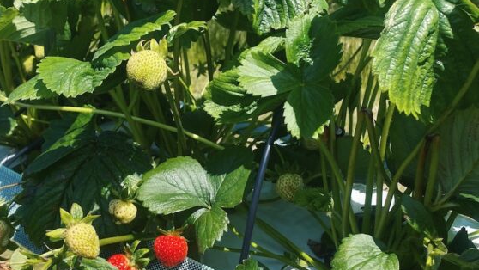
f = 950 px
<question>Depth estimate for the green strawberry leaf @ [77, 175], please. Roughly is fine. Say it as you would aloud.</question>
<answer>thirty-three inches</answer>
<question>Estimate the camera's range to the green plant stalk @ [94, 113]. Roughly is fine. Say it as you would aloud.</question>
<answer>thirty-two inches</answer>
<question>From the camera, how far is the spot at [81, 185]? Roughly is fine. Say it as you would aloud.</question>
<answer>thirty-two inches</answer>
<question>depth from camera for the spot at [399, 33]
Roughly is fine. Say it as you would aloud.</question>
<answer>twenty-four inches</answer>
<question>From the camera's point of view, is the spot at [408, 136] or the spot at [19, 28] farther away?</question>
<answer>the spot at [19, 28]</answer>
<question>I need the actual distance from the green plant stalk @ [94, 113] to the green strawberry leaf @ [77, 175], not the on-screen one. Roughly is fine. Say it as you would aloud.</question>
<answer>two inches</answer>
